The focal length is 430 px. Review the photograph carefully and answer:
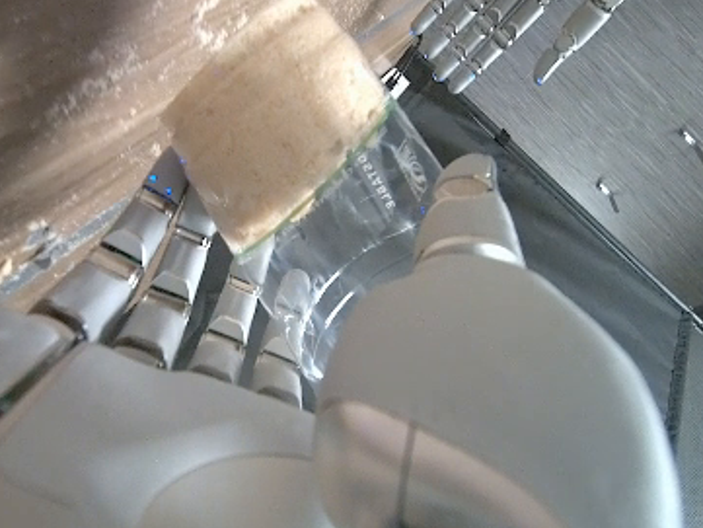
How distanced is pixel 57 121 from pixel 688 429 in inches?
89.40

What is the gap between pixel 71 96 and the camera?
0.149m

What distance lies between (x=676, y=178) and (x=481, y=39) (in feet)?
6.260

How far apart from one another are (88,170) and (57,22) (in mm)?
87

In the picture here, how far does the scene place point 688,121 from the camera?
188.2 cm

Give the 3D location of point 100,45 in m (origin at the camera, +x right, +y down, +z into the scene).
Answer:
(-0.093, -0.075, 0.146)

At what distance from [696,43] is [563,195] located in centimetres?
103.0

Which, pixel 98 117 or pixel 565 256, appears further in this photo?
pixel 565 256

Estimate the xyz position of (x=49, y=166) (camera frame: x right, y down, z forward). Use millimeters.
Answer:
(-131, -39, 166)

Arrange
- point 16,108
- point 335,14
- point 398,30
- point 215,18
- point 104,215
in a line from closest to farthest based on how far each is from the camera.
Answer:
point 16,108
point 215,18
point 104,215
point 335,14
point 398,30

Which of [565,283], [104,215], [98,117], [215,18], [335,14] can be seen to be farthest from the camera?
[565,283]

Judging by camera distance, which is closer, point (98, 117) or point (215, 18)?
point (98, 117)

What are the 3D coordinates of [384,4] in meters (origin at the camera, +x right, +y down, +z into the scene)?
(0.029, -0.251, 0.477)

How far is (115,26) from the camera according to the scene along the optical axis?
0.480 feet

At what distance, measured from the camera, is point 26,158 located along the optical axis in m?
0.150

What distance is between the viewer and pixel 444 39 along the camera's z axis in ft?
1.468

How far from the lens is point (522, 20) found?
0.430m

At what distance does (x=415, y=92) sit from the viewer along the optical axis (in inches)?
40.91

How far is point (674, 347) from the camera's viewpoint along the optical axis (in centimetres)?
109.3

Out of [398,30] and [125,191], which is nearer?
[125,191]

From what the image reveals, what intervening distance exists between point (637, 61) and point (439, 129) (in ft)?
3.991

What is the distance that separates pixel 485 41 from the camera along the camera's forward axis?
44.3 centimetres

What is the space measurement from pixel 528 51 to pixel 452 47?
5.576ft
